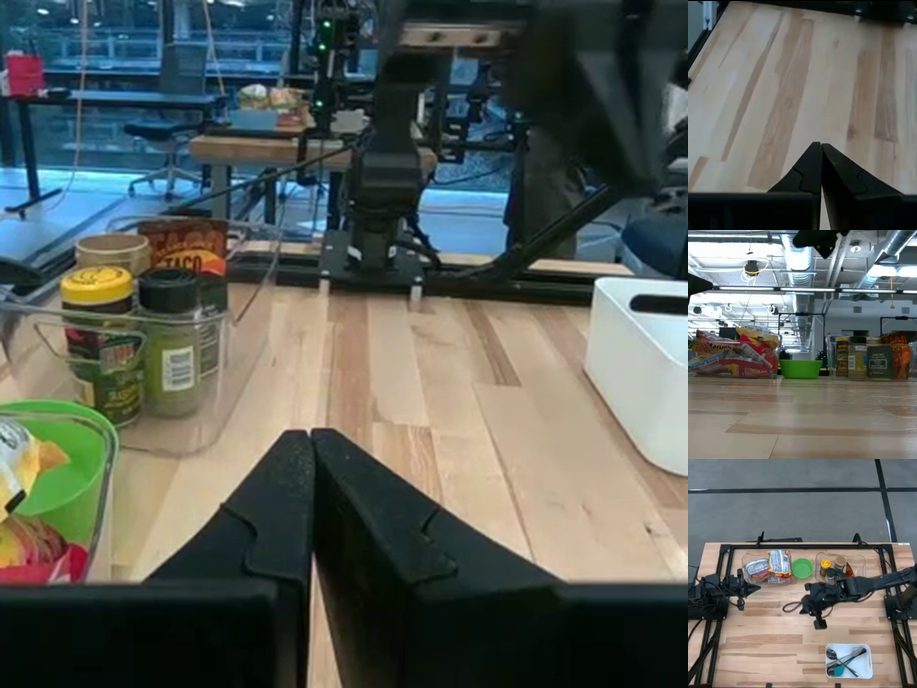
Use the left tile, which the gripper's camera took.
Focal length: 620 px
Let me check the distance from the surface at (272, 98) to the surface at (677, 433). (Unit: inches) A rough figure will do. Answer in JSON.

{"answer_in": 83}

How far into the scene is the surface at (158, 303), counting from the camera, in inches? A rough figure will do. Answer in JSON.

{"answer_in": 17}

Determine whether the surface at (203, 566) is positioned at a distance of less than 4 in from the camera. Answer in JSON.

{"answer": true}

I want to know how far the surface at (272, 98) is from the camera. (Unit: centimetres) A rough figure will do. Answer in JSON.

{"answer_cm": 227}

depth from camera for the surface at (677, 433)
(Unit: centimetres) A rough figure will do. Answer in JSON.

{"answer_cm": 45}

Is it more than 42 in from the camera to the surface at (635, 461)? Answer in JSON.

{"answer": false}

